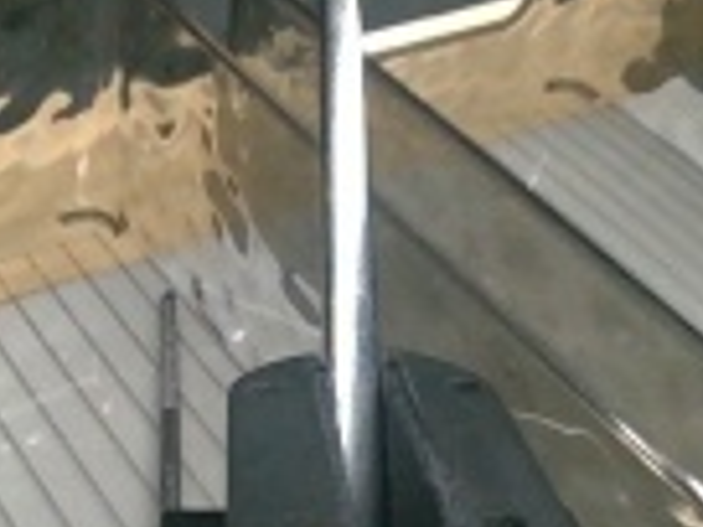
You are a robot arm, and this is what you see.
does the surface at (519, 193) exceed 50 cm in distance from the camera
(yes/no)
no

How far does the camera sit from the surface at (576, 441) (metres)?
approximately 0.186 m

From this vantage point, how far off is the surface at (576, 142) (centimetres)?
approximately 37.6 cm

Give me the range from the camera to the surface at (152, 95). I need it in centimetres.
approximately 27.2 cm

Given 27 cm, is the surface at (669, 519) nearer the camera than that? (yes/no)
yes

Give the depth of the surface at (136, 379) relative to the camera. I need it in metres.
approximately 0.266 m

